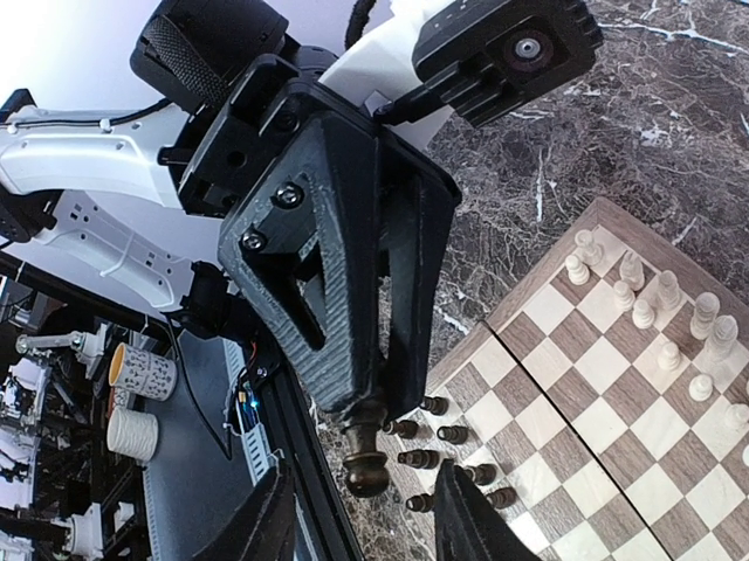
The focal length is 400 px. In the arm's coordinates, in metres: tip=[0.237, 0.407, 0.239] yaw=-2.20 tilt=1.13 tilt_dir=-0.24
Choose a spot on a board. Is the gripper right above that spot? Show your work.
Board: pixel (625, 470)
Spot straight below the gripper: (365, 484)
Error right in the picture ≈ 0.050 m
Error up in the picture ≈ -0.004 m
Picture right, in the arm's axes = (cos(yaw), sin(yaw)) = (cos(-2.20), sin(-2.20)) = (-0.589, -0.808)
Picture up, in the arm's axes = (-sin(yaw), cos(yaw)) = (0.808, -0.589)
Move = error right × picture right + error up × picture up = 0.050 × (-0.589, -0.808) + (-0.004) × (0.808, -0.589) = (-0.033, -0.038) m
New position = tip + move = (0.237, 0.407) + (-0.033, -0.038) = (0.204, 0.369) m
Length of the move = √((-0.033)² + (-0.038)²) = 0.050 m
Lined up (within 0.02 m)? 0.050 ≥ 0.02, so no
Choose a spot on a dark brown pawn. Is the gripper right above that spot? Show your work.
Dark brown pawn: pixel (417, 458)
Spot straight below the gripper: (365, 484)
Error right in the picture ≈ -0.093 m, after correcting for the viewing angle (in raw pixels, the point is right of the landing spot)
Error up in the picture ≈ 0.028 m
Picture right, in the arm's axes = (cos(yaw), sin(yaw)) = (cos(-2.20), sin(-2.20)) = (-0.589, -0.808)
Picture up, in the arm's axes = (-sin(yaw), cos(yaw)) = (0.808, -0.589)
Move = error right × picture right + error up × picture up = -0.093 × (-0.589, -0.808) + 0.028 × (0.808, -0.589) = (0.077, 0.059) m
New position = tip + move = (0.237, 0.407) + (0.077, 0.059) = (0.314, 0.466) m
Length of the move = √(0.077² + 0.059²) = 0.097 m
Lined up (within 0.02 m)? 0.097 ≥ 0.02, so no
